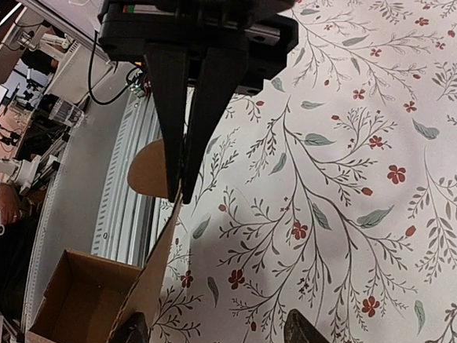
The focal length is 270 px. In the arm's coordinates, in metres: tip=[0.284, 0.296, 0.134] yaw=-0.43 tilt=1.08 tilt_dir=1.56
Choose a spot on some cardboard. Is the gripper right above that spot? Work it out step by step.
Cardboard: at (93, 293)
Where the gripper would land: (314, 316)
Gap right in the picture ≈ -0.218 m
Gap up in the picture ≈ 0.027 m
Picture right, in the arm's axes = (cos(yaw), sin(yaw)) = (cos(-0.43), sin(-0.43)) = (0.909, -0.417)
Picture up, in the arm's axes = (-sin(yaw), cos(yaw)) = (0.417, 0.909)
Move = gap right * picture right + gap up * picture up = -0.218 * (0.909, -0.417) + 0.027 * (0.417, 0.909) = (-0.187, 0.115) m
New position = tip + move = (0.284, 0.296) + (-0.187, 0.115) = (0.097, 0.411) m
Distance to move = sqrt((-0.187)^2 + 0.115^2) = 0.220 m
Lined up (within 0.02 m)? 0.220 >= 0.02, so no
